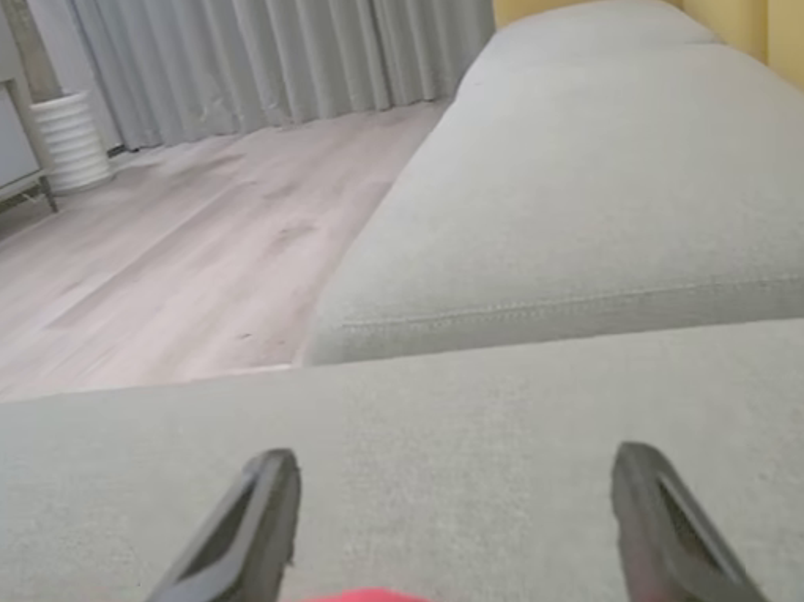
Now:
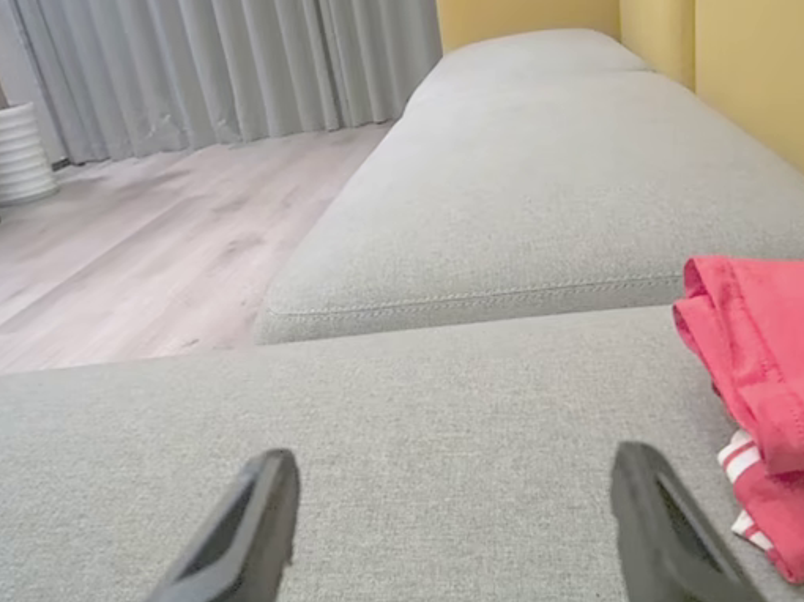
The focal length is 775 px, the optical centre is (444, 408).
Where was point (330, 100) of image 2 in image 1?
[380, 78]
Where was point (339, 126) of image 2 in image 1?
[391, 105]
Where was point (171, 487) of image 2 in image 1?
hidden
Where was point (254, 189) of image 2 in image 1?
[305, 173]
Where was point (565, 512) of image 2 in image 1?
hidden
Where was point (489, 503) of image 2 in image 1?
[576, 593]
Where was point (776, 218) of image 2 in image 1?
out of view
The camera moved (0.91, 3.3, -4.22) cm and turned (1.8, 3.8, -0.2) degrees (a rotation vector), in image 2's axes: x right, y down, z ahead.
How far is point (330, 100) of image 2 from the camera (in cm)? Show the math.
Same point in image 1: (380, 78)
Lens distortion: small
With the camera's turn undone = (380, 78) rotated by (-1.8, -3.8, 0.2) degrees = (330, 104)
Shift in y = 104 - 100 = 4 px, too small to triangulate
Depth by eye ~ 374.0 cm
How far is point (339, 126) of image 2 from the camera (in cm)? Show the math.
Same point in image 1: (391, 105)
Lens distortion: small
With the camera's turn undone = (391, 105) rotated by (-1.8, -3.8, 0.2) degrees = (341, 131)
Shift in y = 131 - 126 = 5 px, too small to triangulate
Depth by eye ~ 378.6 cm
